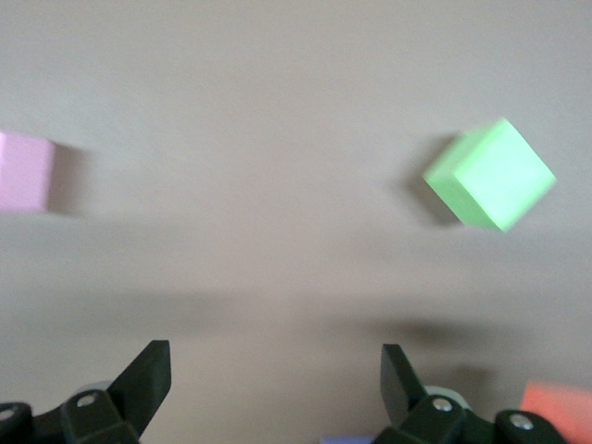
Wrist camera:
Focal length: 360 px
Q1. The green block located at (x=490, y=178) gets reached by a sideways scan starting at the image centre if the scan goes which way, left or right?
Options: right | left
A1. right

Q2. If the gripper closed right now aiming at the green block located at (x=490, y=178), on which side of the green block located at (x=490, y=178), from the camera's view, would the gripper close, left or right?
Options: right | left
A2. left

